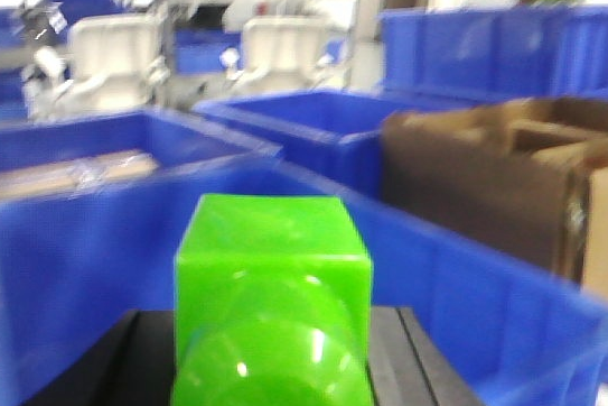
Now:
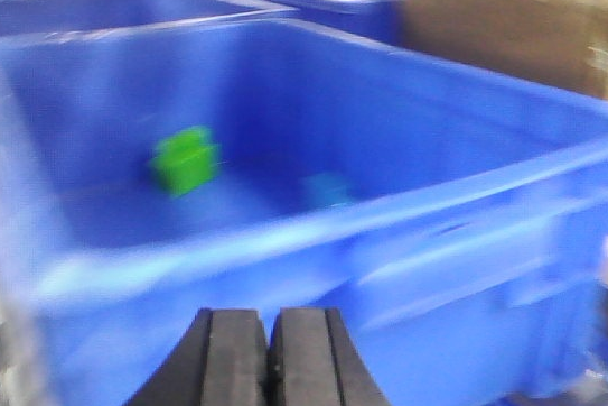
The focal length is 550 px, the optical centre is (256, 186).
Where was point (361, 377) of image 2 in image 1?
on the gripper
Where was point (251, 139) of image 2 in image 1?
hidden
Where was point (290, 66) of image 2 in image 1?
hidden
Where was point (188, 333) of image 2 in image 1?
on the gripper
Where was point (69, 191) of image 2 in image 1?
[64, 339]
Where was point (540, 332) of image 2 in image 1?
out of view
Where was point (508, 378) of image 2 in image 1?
out of view
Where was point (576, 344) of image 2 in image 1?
out of view
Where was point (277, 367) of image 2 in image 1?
on the gripper
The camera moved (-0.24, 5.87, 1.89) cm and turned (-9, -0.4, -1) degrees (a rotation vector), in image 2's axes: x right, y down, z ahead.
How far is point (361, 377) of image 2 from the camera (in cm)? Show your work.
Same point in image 1: it moves with the camera, so can't triangulate
Depth by eye ≈ 8.9 cm
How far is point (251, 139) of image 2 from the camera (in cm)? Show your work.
Same point in image 1: hidden, so can't triangulate
Depth by eye ≈ 65.6 cm
